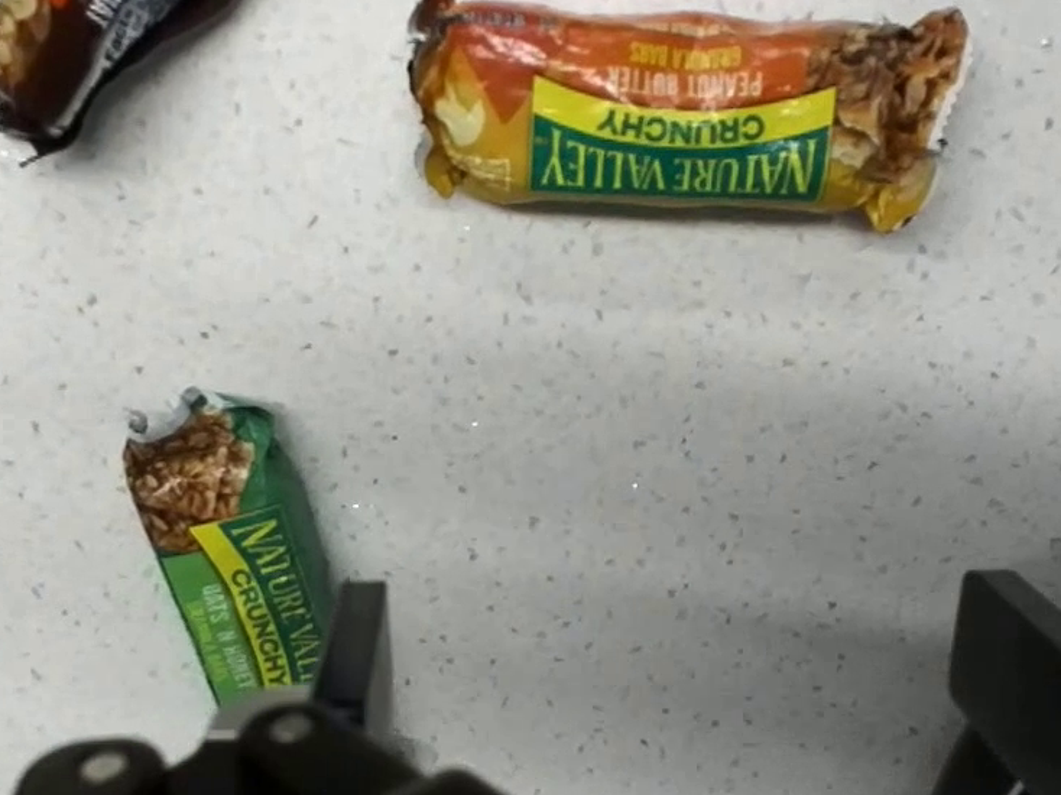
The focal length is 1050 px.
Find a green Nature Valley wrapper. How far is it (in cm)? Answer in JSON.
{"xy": [211, 477], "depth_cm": 27.5}
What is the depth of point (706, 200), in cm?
24.3
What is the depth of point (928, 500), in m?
0.289
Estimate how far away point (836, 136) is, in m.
0.232
